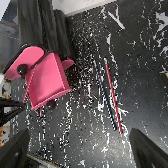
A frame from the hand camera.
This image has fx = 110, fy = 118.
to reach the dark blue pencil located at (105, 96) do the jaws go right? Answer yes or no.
Yes.
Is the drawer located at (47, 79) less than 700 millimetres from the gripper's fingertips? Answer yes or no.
Yes.
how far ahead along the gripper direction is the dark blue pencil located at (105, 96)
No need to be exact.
178 millimetres.
